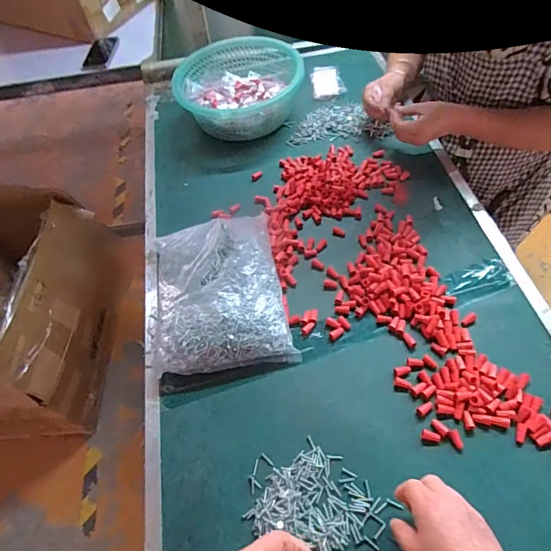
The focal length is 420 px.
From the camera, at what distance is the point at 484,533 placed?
39.3 cm

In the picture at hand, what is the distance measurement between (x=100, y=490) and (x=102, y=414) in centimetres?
22.0

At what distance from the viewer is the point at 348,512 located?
0.493m

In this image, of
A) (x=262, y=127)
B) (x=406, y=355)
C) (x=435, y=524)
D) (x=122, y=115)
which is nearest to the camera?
(x=435, y=524)

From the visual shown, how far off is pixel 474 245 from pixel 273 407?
0.426 meters

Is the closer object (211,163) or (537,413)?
(537,413)

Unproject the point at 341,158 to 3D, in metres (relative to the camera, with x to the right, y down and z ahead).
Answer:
(0.133, -0.237, 0.844)

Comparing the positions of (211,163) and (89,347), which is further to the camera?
(89,347)

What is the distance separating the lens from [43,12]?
1.253m

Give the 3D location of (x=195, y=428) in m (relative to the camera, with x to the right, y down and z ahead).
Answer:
(-0.110, 0.210, 0.575)

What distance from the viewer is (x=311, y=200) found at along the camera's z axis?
0.778m

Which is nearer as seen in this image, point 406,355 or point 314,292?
point 406,355

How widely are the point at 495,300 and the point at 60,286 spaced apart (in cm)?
118.2

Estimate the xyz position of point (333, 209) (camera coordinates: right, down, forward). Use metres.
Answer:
(0.107, -0.121, 0.769)

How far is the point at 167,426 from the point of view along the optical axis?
57.8 centimetres

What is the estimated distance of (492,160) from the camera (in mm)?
874

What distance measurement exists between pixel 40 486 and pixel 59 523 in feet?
0.415

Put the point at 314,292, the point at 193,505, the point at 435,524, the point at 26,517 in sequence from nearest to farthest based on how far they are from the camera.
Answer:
the point at 435,524 < the point at 193,505 < the point at 314,292 < the point at 26,517

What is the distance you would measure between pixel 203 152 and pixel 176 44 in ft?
1.916

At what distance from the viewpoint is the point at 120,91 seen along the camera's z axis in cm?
238.7

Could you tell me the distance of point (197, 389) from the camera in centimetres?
60.6

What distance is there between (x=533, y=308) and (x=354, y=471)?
1.180 feet

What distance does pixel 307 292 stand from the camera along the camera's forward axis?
2.219 ft
